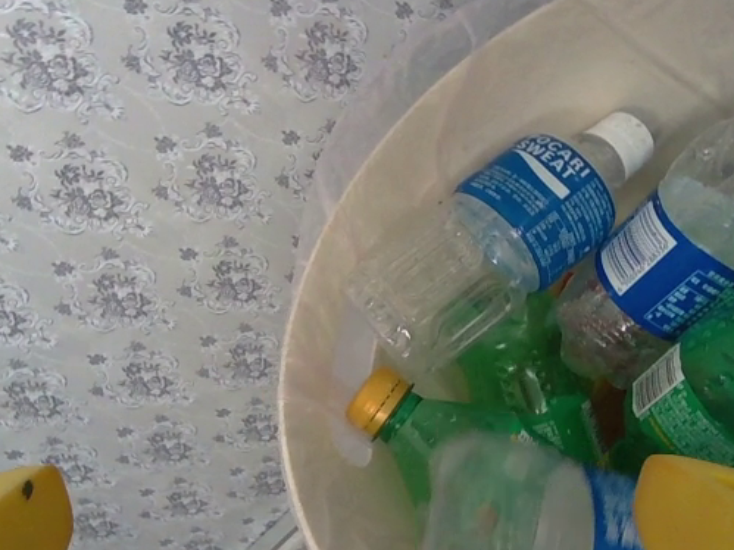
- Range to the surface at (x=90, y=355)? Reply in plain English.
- The distance between the camera and the surface at (x=90, y=355) comes out to 441 millimeters.
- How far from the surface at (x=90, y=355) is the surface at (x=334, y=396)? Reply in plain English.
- The real-world distance between the surface at (x=334, y=396) and the surface at (x=90, y=355) is approximately 257 millimeters.
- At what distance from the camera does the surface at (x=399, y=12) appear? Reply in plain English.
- From the lens, the surface at (x=399, y=12) is about 390 millimeters away.
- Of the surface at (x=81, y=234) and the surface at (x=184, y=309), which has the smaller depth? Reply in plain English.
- Weighing the surface at (x=81, y=234) against the surface at (x=184, y=309) for camera distance, the nearer is the surface at (x=81, y=234).
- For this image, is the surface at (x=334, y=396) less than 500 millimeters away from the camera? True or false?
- true
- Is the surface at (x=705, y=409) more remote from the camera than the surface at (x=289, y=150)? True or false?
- false
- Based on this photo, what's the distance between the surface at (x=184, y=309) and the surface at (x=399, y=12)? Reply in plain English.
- Taking depth into account, the surface at (x=184, y=309) and the surface at (x=399, y=12) are 272 millimeters apart.
